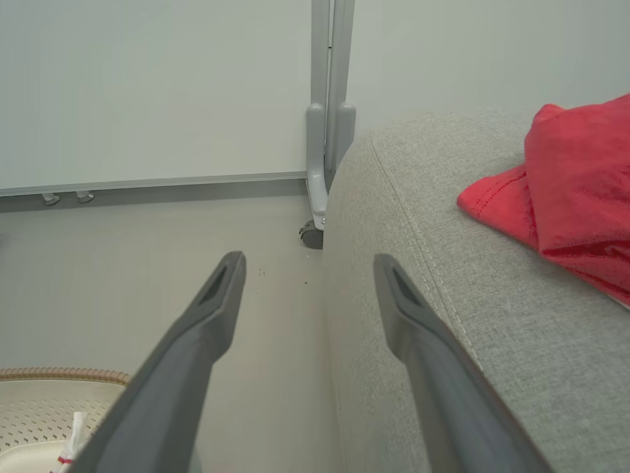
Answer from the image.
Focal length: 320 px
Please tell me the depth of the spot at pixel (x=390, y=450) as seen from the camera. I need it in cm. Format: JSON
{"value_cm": 18.0}

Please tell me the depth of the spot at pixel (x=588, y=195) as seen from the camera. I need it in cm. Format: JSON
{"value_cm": 14.7}

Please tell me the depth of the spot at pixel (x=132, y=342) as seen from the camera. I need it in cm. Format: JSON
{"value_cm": 50.5}

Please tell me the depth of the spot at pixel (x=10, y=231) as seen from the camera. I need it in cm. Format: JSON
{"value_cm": 69.4}

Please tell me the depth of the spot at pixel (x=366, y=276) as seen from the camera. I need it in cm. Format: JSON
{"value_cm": 24.8}

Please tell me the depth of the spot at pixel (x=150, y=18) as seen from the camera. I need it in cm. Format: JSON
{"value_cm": 53.2}

